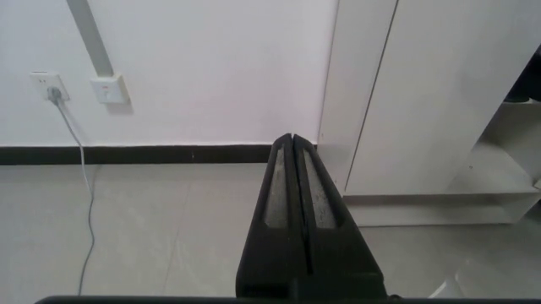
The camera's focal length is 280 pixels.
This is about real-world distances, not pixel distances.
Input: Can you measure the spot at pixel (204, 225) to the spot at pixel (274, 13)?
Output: About 47.2 centimetres.
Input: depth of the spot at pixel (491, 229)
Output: Estimated at 65.8 centimetres.
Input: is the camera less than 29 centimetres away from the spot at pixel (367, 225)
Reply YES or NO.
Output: NO
